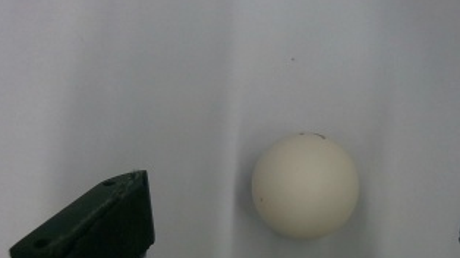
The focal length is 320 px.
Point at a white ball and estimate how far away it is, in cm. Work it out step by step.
Location: (305, 176)
Edge pixels: (252, 186), (358, 186)
Size in pixels = 358 − 252 = 106 px
Actual size ≈ 3.8 cm
Depth = focal length × actual size / size in pixels = 320 × 3.8 / 106 = 11.5 cm
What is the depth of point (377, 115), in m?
0.143
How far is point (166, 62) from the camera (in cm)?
15.1
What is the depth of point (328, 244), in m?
0.141
